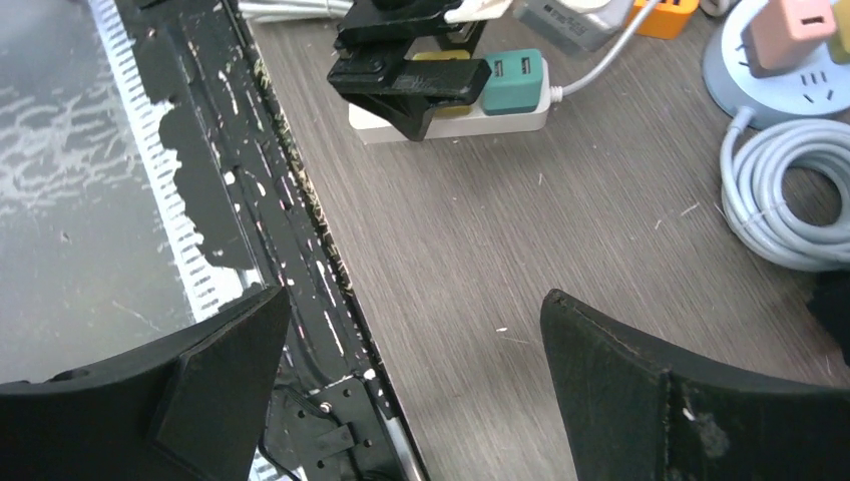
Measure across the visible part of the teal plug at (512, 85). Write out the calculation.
Physical size: about 4.4 cm
Endpoints: (512, 51), (512, 113)
Size in pixels = 113 - 51 = 62 px
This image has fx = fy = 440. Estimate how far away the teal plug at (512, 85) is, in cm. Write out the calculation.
Distance from the camera = focal length * physical size / size in pixels = 440 * 4.4 / 62 = 31.2 cm
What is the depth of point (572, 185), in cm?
34.4
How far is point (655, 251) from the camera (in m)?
0.327
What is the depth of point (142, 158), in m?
0.404
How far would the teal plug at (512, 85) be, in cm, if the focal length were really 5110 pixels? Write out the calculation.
Distance from the camera = focal length * physical size / size in pixels = 5110 * 4.4 / 62 = 362.6 cm
